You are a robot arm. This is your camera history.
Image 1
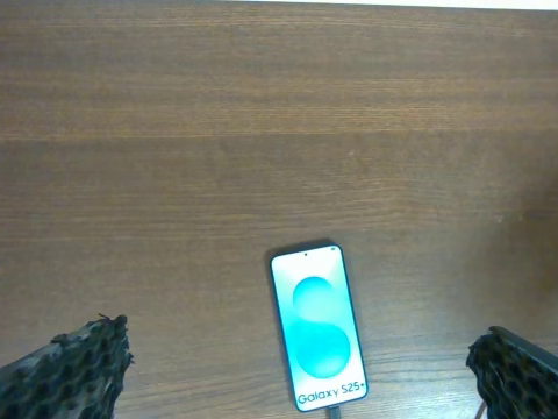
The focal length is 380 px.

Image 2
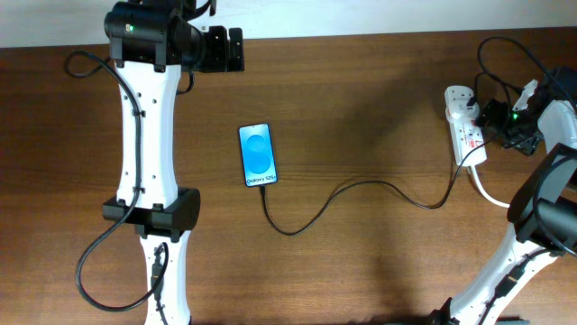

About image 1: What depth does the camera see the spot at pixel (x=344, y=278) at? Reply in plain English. Relative to the camera, the spot at pixel (x=344, y=278) sits at a depth of 0.384 meters.
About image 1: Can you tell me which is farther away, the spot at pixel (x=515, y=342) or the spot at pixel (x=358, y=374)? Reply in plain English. Of the spot at pixel (x=515, y=342) and the spot at pixel (x=358, y=374), the more distant from the viewpoint is the spot at pixel (x=358, y=374).
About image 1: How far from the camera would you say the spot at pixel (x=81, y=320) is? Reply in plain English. The estimated depth of the spot at pixel (x=81, y=320) from the camera is 0.375 meters.
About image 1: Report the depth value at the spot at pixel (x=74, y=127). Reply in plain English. In camera coordinates, the spot at pixel (x=74, y=127) has a depth of 0.391 meters.
